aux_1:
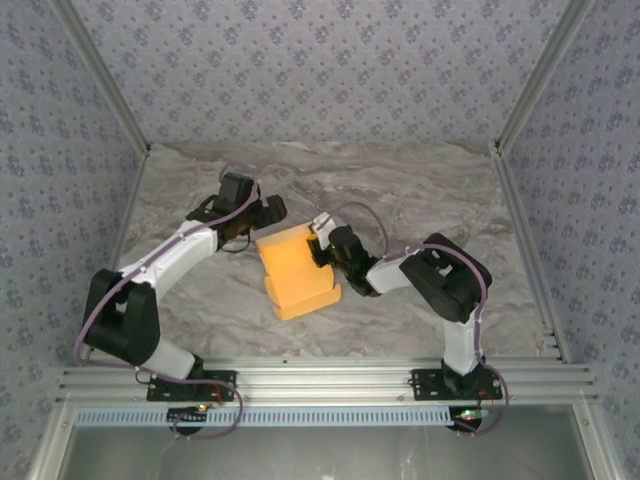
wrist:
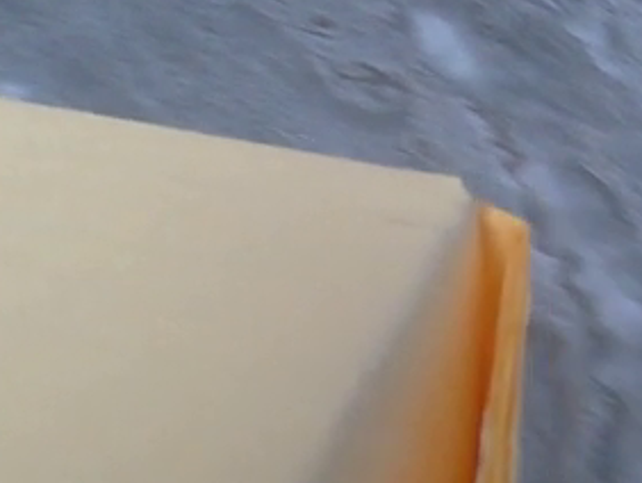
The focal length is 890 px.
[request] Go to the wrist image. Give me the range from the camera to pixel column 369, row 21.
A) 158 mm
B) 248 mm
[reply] B)
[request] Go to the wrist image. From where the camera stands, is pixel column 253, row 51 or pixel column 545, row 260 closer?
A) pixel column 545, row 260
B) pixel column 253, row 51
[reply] A)
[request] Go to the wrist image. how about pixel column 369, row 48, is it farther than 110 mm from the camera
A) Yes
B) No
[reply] A)
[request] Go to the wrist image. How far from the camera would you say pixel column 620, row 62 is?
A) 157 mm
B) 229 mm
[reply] B)
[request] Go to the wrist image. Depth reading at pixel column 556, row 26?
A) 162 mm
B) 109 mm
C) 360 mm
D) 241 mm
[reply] D)
